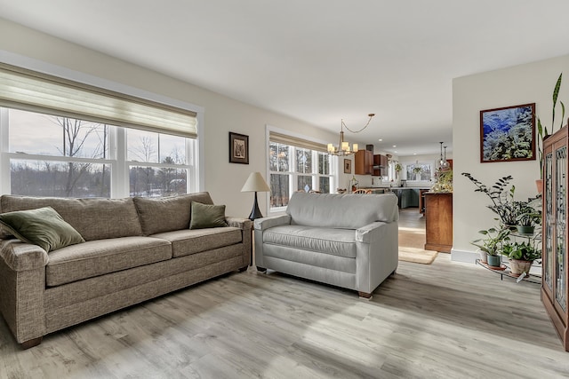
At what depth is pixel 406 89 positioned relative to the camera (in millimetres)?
4070

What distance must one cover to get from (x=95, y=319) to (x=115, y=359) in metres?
0.65

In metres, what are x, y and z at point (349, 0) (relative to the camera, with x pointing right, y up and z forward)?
(0.50, 1.44, 2.10)

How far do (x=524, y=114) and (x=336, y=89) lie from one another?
228 cm

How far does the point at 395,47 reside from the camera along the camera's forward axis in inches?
111

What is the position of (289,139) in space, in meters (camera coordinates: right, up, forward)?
(0.10, 1.04, 5.76)

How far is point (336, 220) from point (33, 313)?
256 centimetres

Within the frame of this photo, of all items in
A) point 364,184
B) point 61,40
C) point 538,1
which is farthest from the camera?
point 364,184

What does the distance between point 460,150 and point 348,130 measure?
3.69m

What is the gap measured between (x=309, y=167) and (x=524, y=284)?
15.2 ft

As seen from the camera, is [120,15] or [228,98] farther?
[228,98]

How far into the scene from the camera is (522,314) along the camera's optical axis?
2082 millimetres

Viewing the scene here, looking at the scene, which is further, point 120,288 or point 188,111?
point 188,111

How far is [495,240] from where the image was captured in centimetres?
299

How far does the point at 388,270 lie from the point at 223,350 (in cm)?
180

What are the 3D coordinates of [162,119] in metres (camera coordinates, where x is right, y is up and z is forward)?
(-1.55, 0.89, 3.51)

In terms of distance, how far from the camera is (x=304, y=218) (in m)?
3.32

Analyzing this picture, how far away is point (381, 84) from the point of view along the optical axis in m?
3.89

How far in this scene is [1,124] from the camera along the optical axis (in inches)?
94.9

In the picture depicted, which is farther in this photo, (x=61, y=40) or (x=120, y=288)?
(x=61, y=40)

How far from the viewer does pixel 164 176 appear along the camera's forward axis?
12.1ft

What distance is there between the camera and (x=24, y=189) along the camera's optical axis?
2.59 meters

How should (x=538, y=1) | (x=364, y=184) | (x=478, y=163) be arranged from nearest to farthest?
(x=538, y=1), (x=478, y=163), (x=364, y=184)
